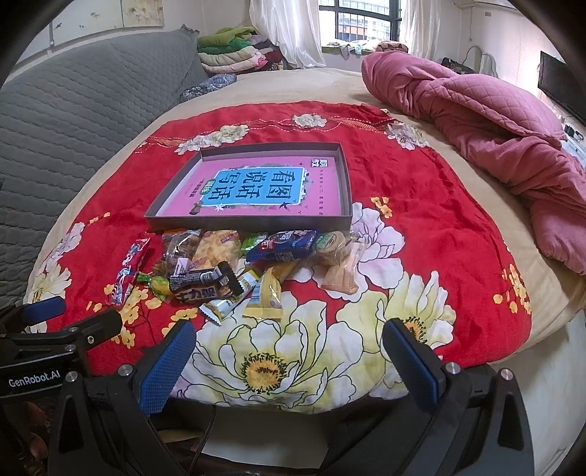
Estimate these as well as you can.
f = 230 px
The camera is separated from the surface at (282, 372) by 184 millimeters.
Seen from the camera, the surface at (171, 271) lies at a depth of 253 millimeters.
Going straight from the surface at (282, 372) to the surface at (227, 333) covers 63 millimeters.
